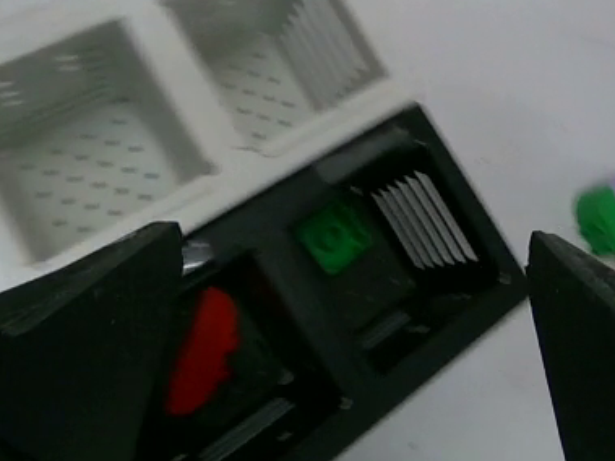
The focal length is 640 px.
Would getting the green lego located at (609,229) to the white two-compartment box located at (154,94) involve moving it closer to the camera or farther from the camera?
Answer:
Closer.
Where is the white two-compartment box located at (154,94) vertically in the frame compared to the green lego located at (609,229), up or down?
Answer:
Up.
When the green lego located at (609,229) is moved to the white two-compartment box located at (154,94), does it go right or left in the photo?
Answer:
Left.
